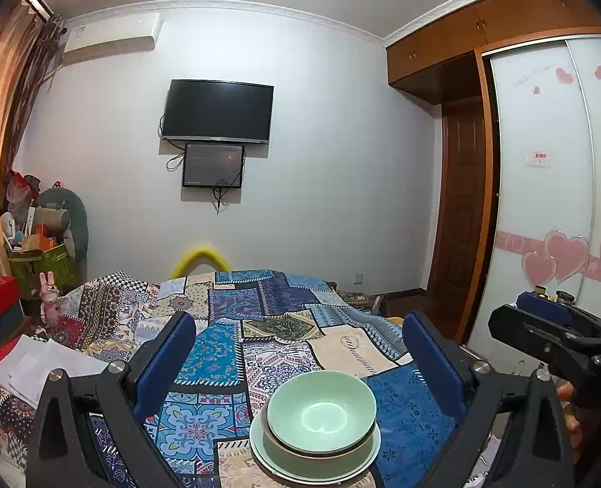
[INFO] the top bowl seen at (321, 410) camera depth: 33 centimetres
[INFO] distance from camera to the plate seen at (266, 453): 26 centimetres
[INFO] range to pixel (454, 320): 199 centimetres
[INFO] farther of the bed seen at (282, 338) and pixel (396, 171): pixel (396, 171)
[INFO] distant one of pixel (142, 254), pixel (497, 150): pixel (142, 254)
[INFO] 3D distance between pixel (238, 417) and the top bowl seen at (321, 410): 15 centimetres
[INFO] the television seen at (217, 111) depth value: 146 centimetres
